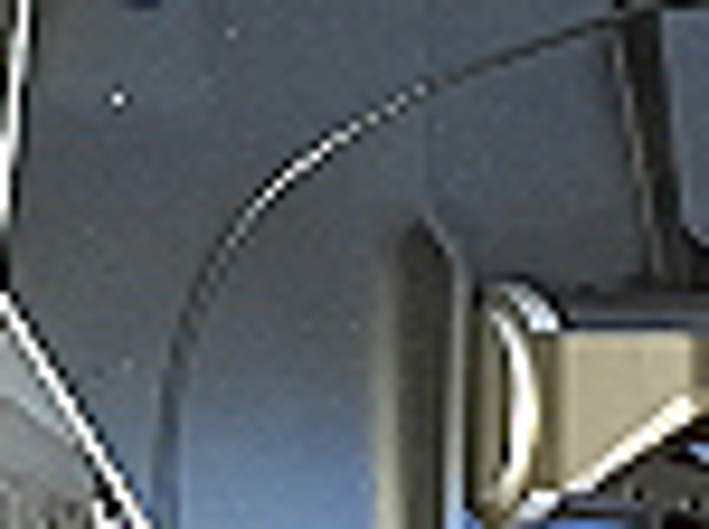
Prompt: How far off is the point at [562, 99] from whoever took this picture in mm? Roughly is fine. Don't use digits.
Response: five hundred ninety-five millimetres

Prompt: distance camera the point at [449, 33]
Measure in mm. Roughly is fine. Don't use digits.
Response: five hundred eighty millimetres

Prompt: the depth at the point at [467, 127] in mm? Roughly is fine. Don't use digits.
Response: five hundred fifty-nine millimetres

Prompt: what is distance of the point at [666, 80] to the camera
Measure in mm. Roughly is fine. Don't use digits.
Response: five hundred eighty-nine millimetres

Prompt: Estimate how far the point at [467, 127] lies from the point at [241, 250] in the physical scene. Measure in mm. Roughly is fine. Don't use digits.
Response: one hundred eighty-seven millimetres

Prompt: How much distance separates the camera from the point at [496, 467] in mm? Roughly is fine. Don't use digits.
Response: four hundred twenty-six millimetres

